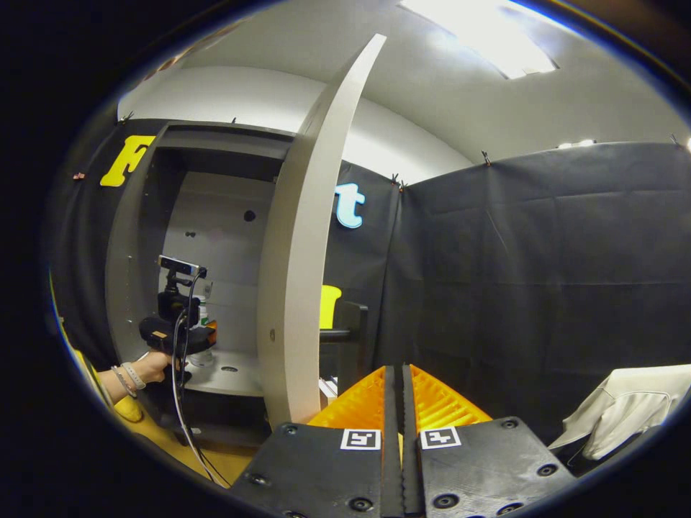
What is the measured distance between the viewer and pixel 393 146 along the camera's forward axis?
75.79 inches

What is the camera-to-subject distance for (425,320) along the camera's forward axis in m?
0.84

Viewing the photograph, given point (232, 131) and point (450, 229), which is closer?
point (232, 131)

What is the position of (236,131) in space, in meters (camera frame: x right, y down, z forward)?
(-0.290, -0.350, 0.443)

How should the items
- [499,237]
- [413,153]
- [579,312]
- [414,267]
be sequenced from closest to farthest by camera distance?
1. [579,312]
2. [499,237]
3. [414,267]
4. [413,153]

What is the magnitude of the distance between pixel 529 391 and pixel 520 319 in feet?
0.88

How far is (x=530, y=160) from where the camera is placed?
553mm

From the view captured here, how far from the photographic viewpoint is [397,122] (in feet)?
6.66

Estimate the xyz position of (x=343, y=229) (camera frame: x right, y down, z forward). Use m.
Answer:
(-0.011, -0.152, 1.030)

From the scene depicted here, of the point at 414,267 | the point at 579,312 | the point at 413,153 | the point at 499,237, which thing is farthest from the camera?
the point at 413,153

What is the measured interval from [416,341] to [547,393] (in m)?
0.57

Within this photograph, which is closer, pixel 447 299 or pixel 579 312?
pixel 579 312

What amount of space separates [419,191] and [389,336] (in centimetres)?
81.5

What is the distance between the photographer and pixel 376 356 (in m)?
1.03

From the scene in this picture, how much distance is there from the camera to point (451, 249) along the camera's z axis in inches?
32.23

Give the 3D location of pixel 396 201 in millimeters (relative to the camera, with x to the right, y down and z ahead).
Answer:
(267, -351, 1181)

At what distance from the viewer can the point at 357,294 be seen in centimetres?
100.9

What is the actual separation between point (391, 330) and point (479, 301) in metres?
0.46

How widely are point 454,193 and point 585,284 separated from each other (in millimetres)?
670

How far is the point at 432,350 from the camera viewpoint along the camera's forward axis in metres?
0.77

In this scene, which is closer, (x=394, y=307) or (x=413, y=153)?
(x=394, y=307)

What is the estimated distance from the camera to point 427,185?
102.7cm

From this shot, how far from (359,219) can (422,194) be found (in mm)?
339
